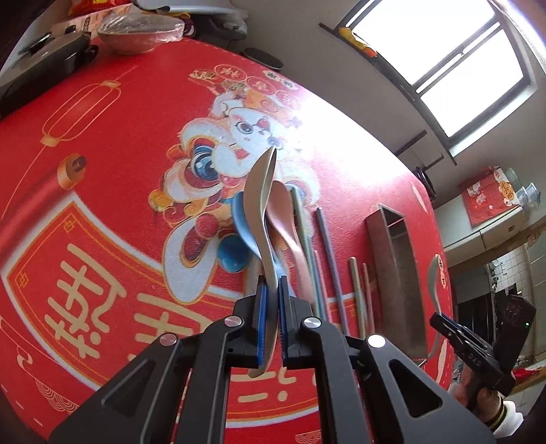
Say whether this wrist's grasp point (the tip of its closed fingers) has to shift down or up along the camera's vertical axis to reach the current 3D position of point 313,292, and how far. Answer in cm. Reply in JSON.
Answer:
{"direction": "down", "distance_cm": 3.7}

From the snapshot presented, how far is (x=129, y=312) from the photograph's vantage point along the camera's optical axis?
133 millimetres

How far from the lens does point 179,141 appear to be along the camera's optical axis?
223 millimetres

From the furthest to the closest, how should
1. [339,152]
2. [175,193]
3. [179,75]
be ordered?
[339,152], [179,75], [175,193]

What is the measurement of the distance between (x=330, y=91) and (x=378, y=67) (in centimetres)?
35.7

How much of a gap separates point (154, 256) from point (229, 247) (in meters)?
0.07

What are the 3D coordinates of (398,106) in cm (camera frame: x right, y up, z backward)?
(84.1, 80.0, -102.9)

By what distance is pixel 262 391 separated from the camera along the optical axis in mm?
154

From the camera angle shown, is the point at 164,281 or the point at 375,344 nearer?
the point at 375,344

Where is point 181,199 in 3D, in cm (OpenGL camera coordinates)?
(-9.0, 2.8, -19.8)

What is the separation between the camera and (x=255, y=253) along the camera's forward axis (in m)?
0.20

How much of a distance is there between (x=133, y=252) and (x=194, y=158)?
0.13m

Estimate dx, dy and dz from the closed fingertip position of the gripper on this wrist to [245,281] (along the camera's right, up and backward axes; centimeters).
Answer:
(-2.5, -1.7, -6.6)

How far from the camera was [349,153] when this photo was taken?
1.394 feet

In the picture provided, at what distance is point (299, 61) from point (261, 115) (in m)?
0.98

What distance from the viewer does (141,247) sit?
0.525 ft

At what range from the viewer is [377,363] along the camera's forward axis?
0.169 feet

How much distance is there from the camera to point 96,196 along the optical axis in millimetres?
150

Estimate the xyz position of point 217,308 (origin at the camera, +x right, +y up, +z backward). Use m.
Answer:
(-0.048, -0.072, -0.173)

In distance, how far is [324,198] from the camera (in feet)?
1.01

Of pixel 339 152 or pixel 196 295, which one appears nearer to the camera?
pixel 196 295

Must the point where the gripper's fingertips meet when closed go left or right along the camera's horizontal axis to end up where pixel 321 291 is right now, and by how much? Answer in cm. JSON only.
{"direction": "right", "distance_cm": 5.8}

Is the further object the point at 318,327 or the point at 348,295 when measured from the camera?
the point at 348,295

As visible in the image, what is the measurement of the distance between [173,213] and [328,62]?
1244 millimetres

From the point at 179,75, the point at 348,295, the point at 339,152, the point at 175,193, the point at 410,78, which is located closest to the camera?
the point at 175,193

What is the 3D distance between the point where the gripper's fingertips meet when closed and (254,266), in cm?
7.9
